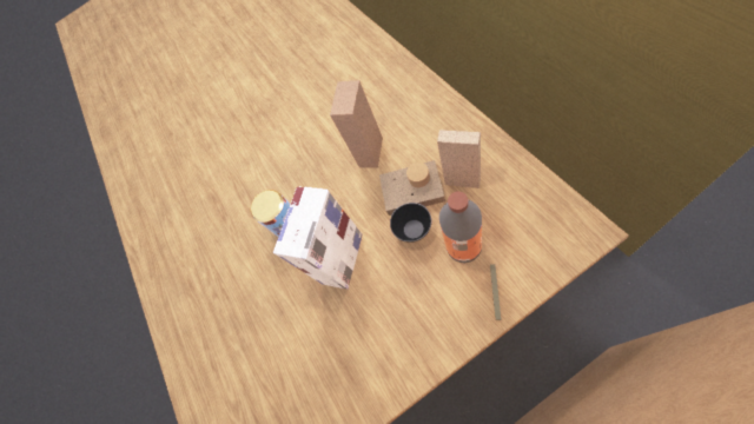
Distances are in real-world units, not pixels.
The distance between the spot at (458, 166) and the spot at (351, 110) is 23.2 centimeters.
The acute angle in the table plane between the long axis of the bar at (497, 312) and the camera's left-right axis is 88 deg.
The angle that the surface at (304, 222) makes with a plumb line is 90 deg.
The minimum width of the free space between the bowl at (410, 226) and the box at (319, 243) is 6.9 centimeters.
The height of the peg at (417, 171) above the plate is 2.7 centimeters.
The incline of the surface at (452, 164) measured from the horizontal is 90 deg.
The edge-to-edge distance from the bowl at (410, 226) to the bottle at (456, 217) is 3.1 centimeters.
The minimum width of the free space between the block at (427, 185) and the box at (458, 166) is 0.8 centimeters.
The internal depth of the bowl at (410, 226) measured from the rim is 4.0 centimeters.
